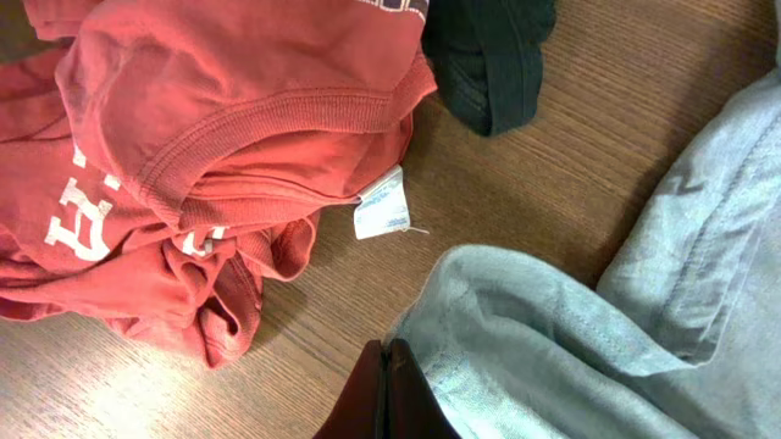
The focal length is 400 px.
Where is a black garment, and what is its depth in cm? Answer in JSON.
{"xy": [483, 34], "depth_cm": 19.8}
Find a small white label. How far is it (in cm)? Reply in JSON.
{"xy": [381, 211], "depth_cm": 22.6}
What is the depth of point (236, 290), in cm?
22.7
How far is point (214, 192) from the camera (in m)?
0.183
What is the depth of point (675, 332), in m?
0.197
